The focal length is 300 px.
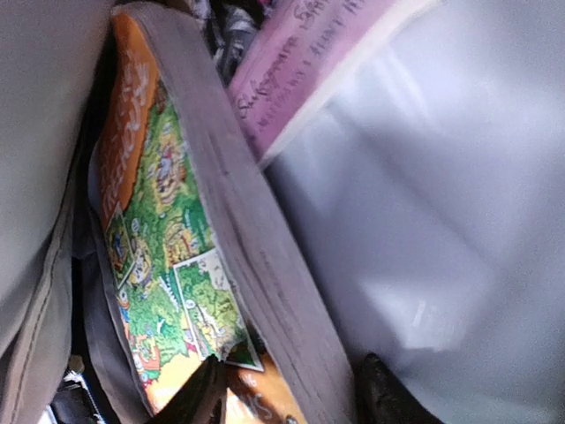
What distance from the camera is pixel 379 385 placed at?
0.068 metres

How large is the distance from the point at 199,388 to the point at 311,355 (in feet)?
0.107

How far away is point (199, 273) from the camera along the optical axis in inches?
3.73

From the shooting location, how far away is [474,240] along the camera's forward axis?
7.2 centimetres

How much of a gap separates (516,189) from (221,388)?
0.103 meters

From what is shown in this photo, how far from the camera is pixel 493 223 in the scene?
0.224ft

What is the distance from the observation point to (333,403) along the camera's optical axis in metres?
0.074

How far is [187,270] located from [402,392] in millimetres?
77

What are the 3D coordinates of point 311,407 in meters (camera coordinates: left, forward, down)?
(-0.007, 0.071, 0.055)

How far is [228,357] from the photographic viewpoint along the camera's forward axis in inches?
3.53

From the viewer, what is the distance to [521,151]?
6.2 centimetres

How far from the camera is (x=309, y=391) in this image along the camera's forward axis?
0.073m

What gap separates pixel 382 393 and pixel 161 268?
0.297ft

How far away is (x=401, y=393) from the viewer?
62mm

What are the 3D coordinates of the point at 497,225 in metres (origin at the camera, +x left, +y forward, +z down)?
(-0.057, 0.068, 0.004)

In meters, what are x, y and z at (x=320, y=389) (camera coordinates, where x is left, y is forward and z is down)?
(-0.010, 0.074, 0.051)
